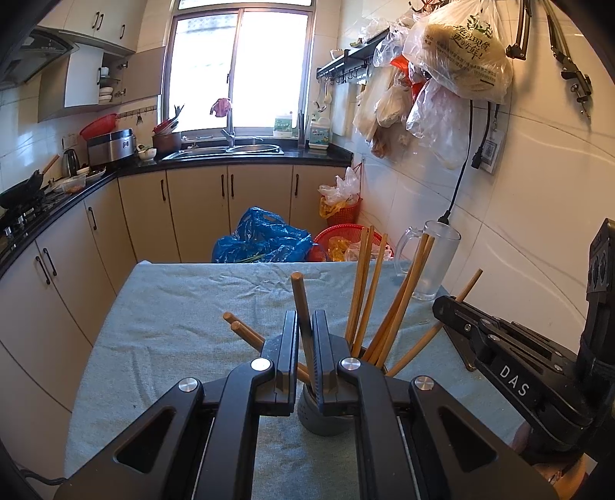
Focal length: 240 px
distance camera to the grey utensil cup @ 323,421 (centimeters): 19.3
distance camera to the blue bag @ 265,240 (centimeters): 80.2
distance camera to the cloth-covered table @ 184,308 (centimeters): 36.4
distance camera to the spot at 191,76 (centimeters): 128.4
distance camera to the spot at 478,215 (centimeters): 49.1
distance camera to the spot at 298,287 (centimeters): 10.7
